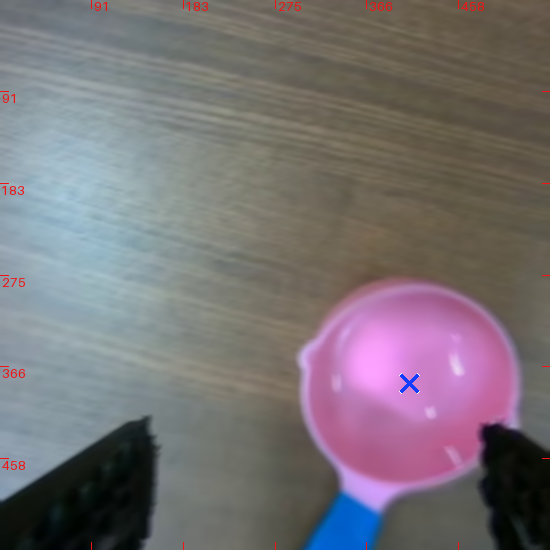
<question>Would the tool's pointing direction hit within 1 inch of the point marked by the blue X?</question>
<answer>no</answer>
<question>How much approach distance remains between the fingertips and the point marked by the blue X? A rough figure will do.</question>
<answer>To be level with the point marked by the blue X, the gripper must still advance 4 inches.</answer>
